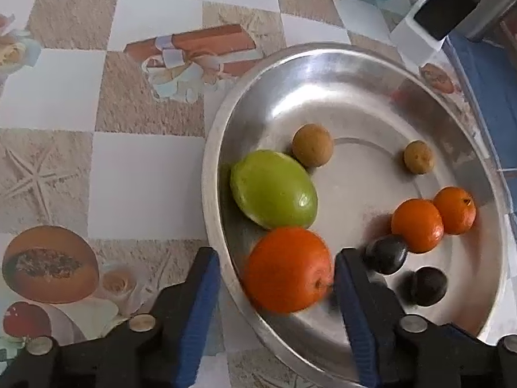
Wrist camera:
> In terms of the image's left and right, which way does the steel bowl near column 374, row 107 go to reach the orange near column 288, row 273?
(a) left (b) right
a
> Would the orange near column 288, row 273 turn out too wide for fingers spreading to 0.022 m?
(a) Yes (b) No
a
> Against the orange near column 288, row 273, is the steel bowl near column 374, row 107 farther from or nearer to the camera? Choose farther or closer.
(a) farther (b) closer
a
> in the photo, does the orange near column 288, row 273 have to go down or up to get to the steel bowl near column 374, row 107?
(a) down (b) up
b
